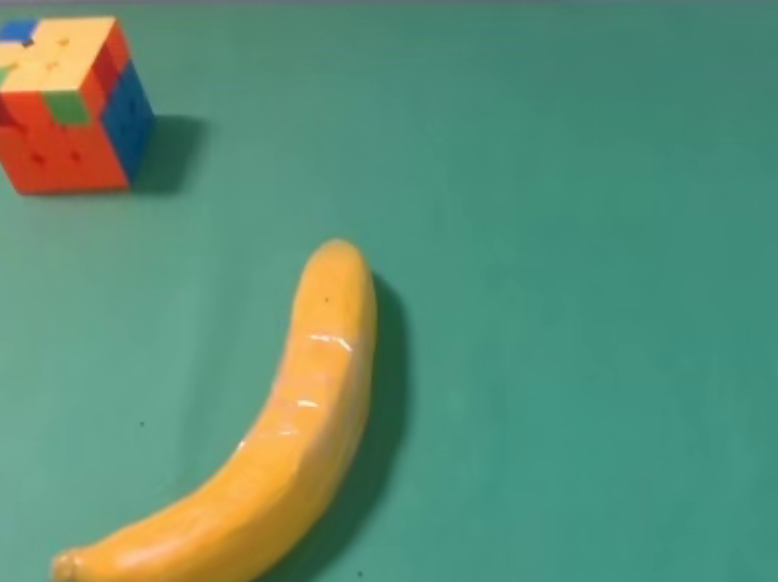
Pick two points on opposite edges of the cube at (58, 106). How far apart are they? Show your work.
Real size ≈ 7.7 cm
Edges: (55, 18), (61, 189)
Size in pixels = √((61 − 55)² + (189 − 18)²) = 171 px
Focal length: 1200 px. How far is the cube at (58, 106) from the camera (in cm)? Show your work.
Distance from the camera = focal length × real size / size in pixels = 1200 × 7.7 / 171 = 54.0 cm
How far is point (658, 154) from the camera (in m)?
0.58
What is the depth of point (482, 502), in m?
0.45
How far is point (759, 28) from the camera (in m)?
0.64
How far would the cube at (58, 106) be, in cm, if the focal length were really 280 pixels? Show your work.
Distance from the camera = focal length × real size / size in pixels = 280 × 7.7 / 171 = 12.6 cm
